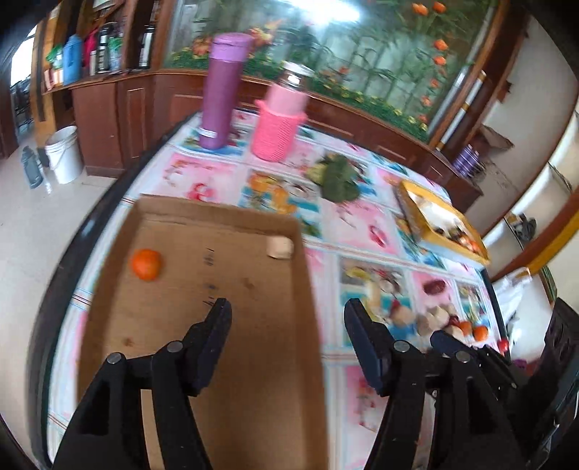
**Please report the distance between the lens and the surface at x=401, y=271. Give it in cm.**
32.5

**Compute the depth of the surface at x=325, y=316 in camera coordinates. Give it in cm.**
24.2

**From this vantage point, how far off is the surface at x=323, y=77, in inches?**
38.9

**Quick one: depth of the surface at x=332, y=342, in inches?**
8.8

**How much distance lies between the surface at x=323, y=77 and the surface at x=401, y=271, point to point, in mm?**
1179

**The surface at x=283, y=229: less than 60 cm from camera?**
yes

